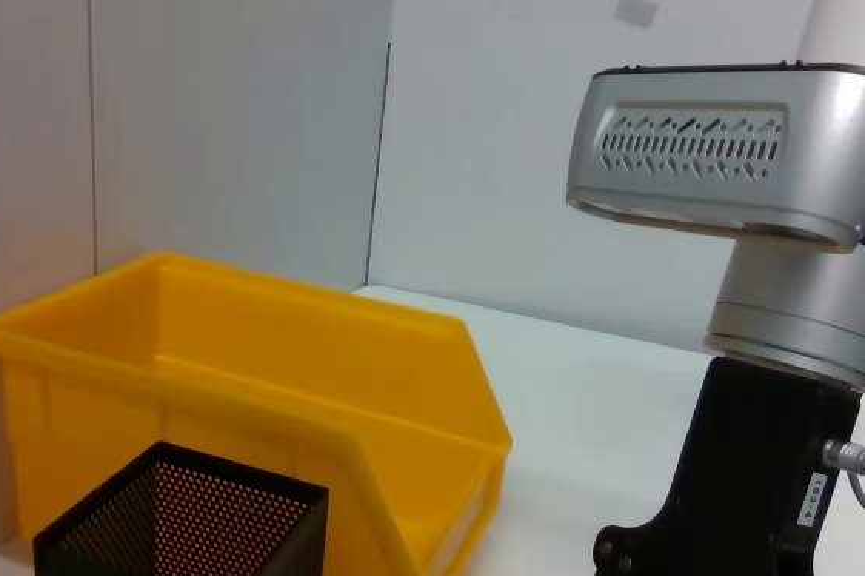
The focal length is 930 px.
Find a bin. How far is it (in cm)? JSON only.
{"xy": [357, 396], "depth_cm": 49.6}
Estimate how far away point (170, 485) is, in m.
0.355
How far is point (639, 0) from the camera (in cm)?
73.4
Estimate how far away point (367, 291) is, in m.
0.867
